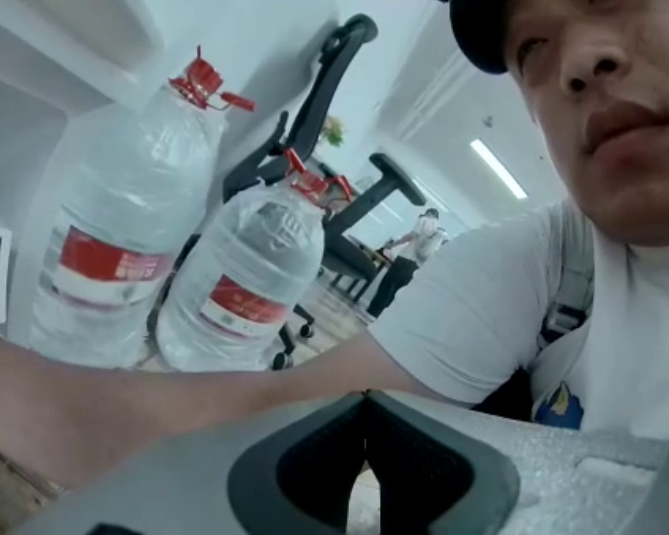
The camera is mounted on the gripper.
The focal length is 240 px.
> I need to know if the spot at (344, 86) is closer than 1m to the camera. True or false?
false
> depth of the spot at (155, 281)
Seen from the camera, the spot at (155, 281) lies at a depth of 0.367m.
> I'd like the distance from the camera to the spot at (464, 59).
Measured from the camera, the spot at (464, 59) is 1.769m away.
